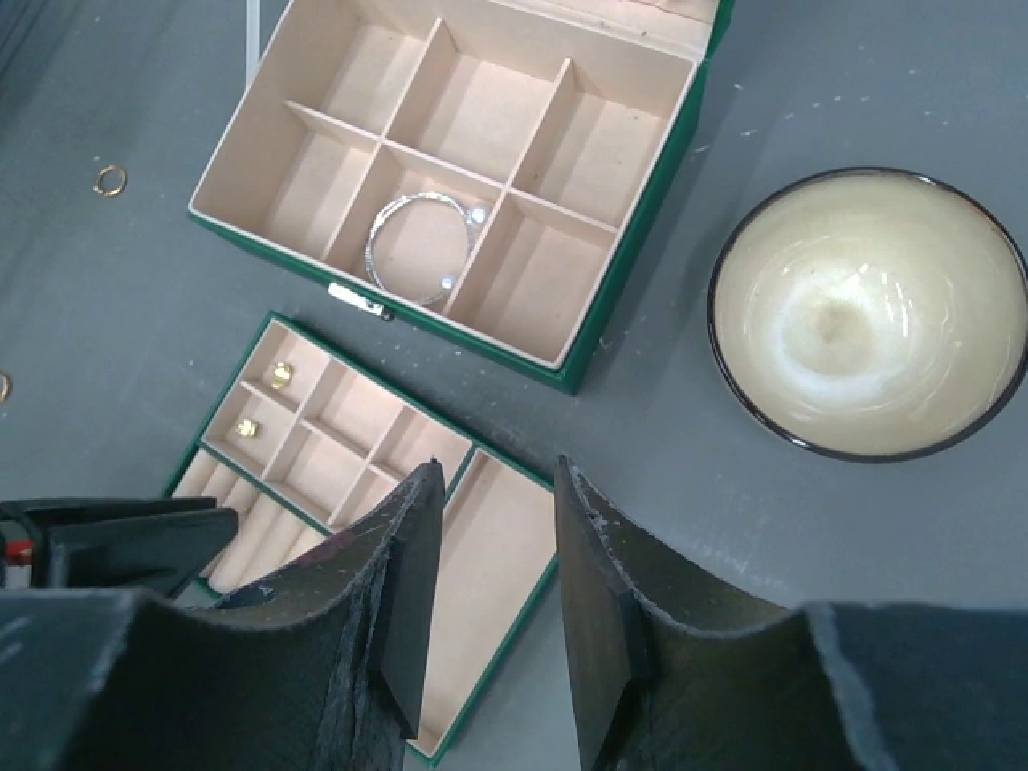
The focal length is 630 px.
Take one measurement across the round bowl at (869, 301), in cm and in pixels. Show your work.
Actual size ≈ 12.7 cm
Opposite edges: (868, 169), (868, 460)
Size in pixels = 460 - 169 = 291 px
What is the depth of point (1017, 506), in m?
0.303
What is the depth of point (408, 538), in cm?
9.7
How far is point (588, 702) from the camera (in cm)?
9.1
